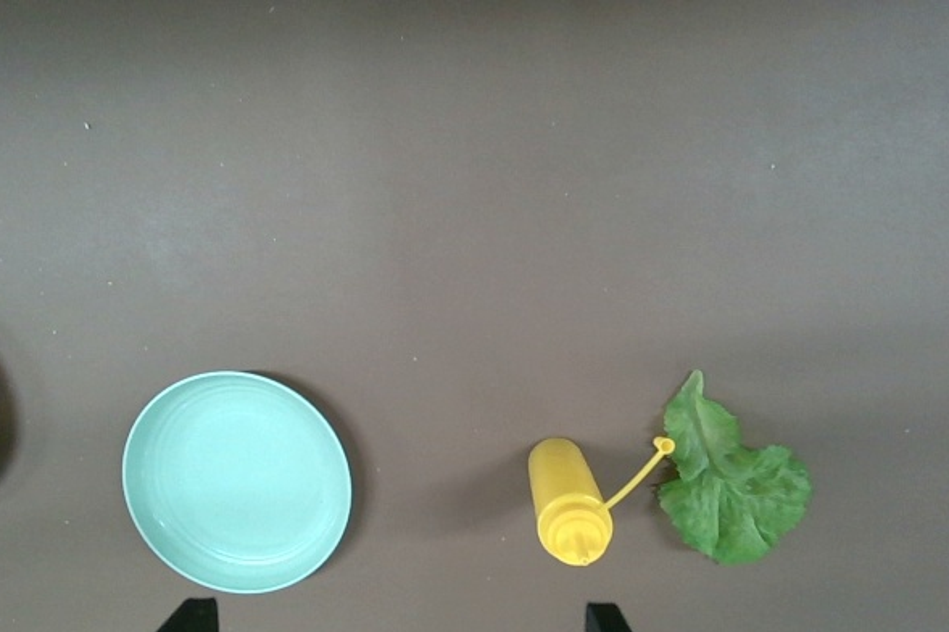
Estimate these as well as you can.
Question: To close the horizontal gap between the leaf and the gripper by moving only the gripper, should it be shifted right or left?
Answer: right

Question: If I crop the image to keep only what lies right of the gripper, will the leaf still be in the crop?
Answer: yes

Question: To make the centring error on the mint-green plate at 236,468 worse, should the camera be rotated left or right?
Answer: right

